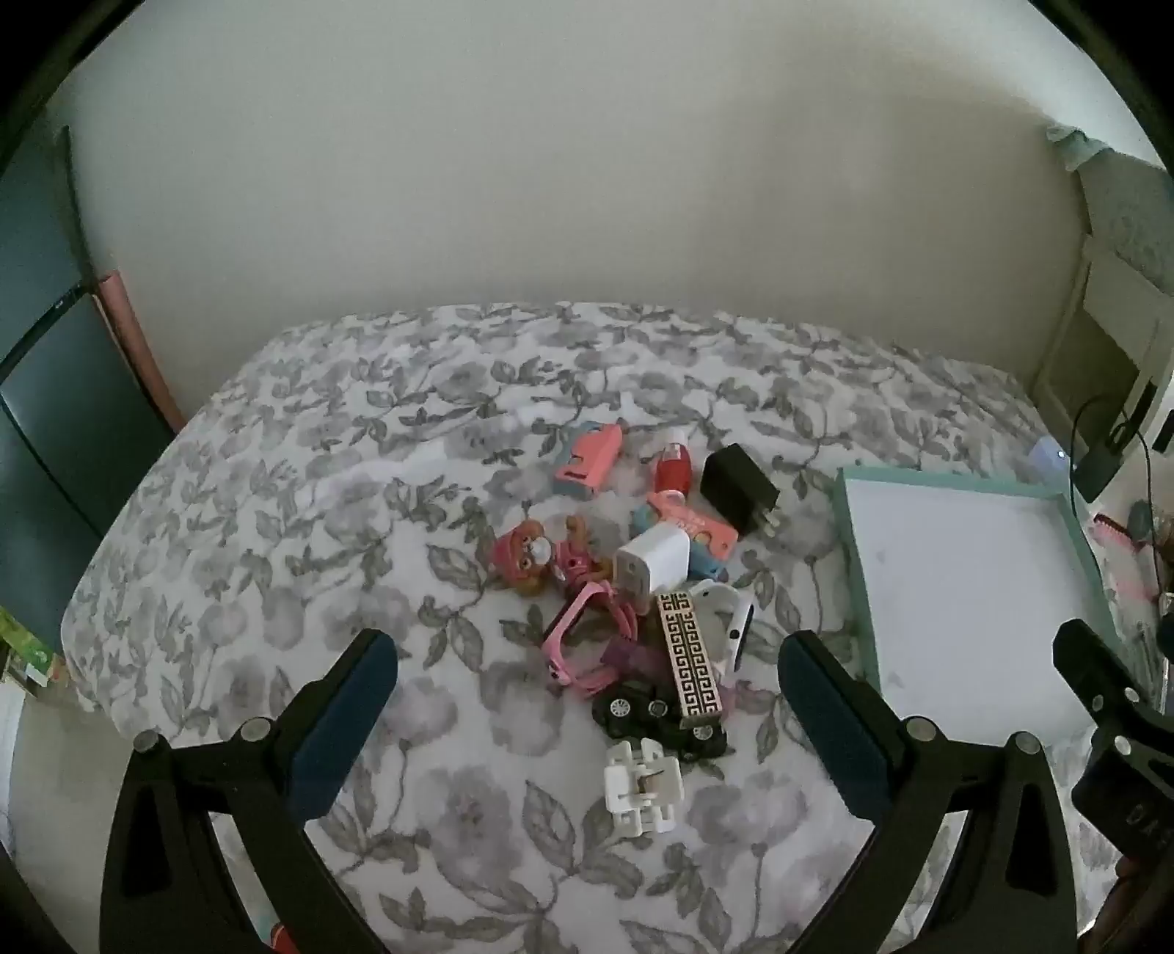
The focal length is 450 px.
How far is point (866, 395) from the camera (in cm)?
39.8
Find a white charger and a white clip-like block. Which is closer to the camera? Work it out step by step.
White charger: pixel (654, 562), depth ~ 24.6 cm
White clip-like block: pixel (644, 797), depth ~ 16.9 cm
Depths: 16.9 < 24.6
Answer: white clip-like block
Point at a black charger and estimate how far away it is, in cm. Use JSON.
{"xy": [736, 485], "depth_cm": 28.9}
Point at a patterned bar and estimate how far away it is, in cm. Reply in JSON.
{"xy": [688, 657], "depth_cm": 21.4}
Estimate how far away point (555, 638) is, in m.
0.241
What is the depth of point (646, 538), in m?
0.262
